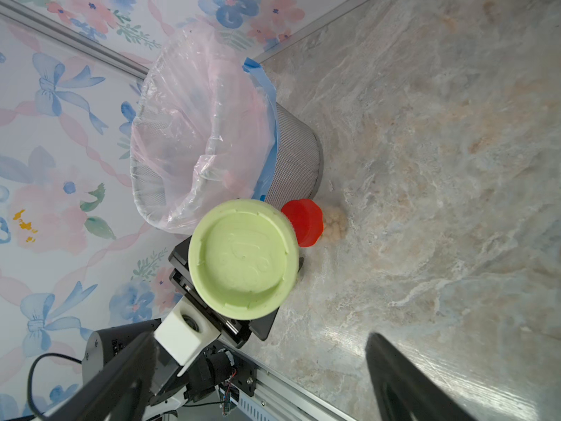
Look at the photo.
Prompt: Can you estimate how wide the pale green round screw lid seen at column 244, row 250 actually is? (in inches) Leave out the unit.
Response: 3.0

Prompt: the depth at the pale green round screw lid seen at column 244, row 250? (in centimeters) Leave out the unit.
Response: 16.5

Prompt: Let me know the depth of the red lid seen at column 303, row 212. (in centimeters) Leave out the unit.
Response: 35.7

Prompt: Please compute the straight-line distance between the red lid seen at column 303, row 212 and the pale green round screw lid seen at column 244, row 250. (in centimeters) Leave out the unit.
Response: 20.7

